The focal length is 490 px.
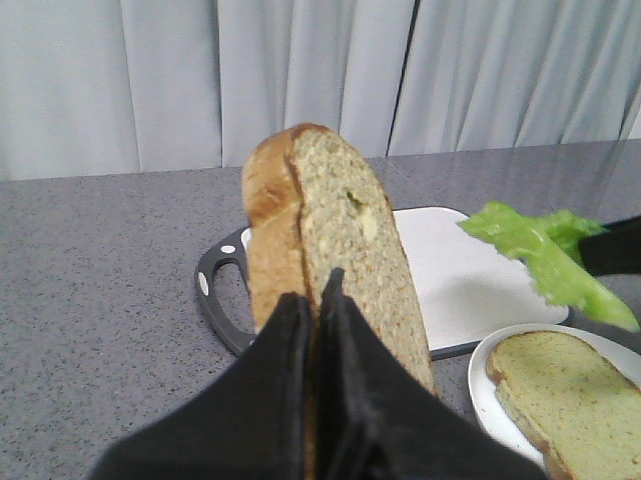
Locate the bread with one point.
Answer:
[331,235]

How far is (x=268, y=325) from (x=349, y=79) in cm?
68.5

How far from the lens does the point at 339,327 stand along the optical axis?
102 mm

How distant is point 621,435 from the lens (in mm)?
346

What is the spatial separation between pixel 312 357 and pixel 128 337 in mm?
355

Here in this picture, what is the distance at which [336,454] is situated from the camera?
0.266 feet

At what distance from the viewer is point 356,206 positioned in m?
0.165

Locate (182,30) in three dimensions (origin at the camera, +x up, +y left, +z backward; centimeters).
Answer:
(23.6, 17.5, -62.3)

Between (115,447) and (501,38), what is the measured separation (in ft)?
2.792

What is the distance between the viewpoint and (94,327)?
0.431 metres

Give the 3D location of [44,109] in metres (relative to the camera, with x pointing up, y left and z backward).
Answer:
(0.137, 0.349, -0.624)

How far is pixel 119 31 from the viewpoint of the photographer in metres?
0.597

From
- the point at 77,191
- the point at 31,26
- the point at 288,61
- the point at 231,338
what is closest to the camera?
the point at 231,338

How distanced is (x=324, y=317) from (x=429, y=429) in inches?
2.15

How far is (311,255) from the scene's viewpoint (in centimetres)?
13.1

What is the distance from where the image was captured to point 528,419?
356mm

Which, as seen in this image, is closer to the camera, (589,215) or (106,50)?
(106,50)

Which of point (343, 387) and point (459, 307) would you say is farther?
point (459, 307)

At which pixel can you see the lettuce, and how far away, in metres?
(551, 251), 0.360 metres
